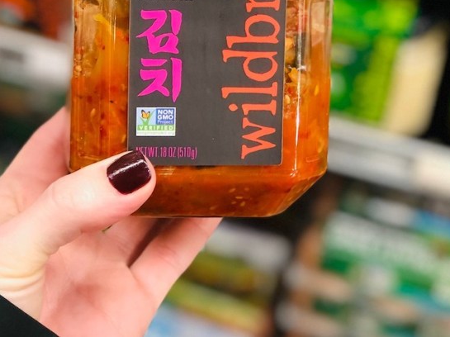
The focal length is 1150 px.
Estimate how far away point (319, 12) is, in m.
0.42
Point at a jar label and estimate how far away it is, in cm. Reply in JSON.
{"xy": [207, 25], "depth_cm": 39.2}
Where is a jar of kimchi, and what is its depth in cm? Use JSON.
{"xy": [202, 41], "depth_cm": 39.3}
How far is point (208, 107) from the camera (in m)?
0.40
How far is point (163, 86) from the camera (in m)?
0.39
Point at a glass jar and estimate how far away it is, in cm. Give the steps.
Location: (114, 69)
Edges: (73, 3), (324, 159)
Size in the image = sqrt((324 - 73)**2 + (159 - 3)**2) = 296 px
Actual size ~ 10.3 cm
Depth = focal length * actual size / size in the image = 1150 * 10.3 / 296 = 40.0 cm
